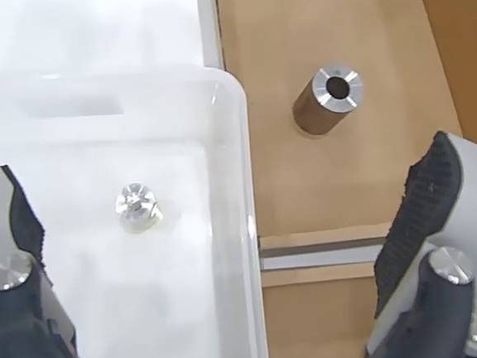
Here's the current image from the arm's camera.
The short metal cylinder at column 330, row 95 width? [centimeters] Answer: ~3.5 centimeters
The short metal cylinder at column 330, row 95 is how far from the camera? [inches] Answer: ~11.6 inches
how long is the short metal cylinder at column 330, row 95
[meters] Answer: ~0.061 meters
